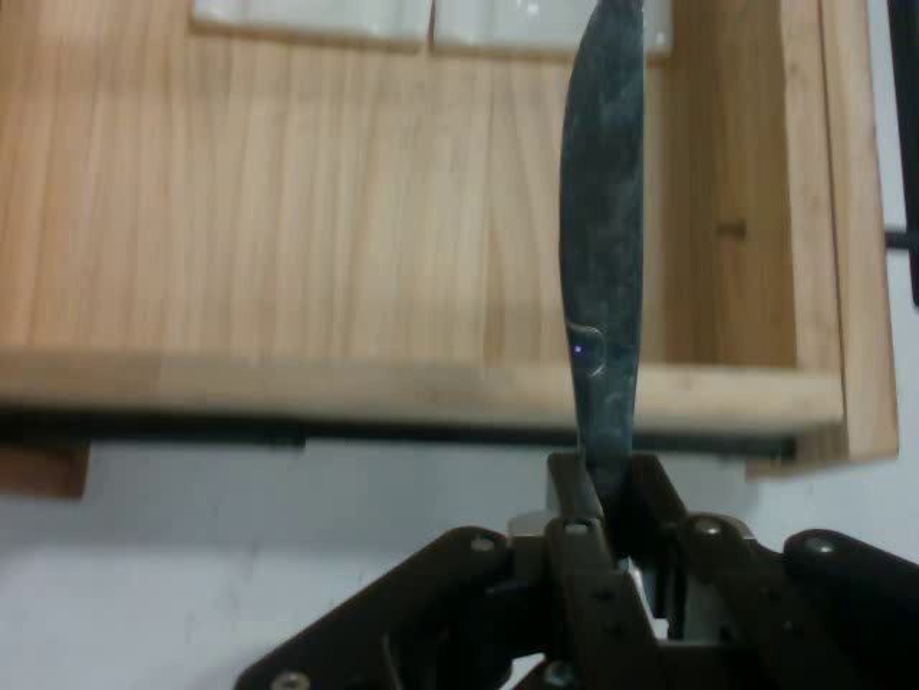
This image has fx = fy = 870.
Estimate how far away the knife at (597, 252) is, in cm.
17.0
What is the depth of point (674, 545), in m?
0.138
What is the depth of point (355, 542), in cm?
37.7
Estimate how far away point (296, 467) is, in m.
0.385
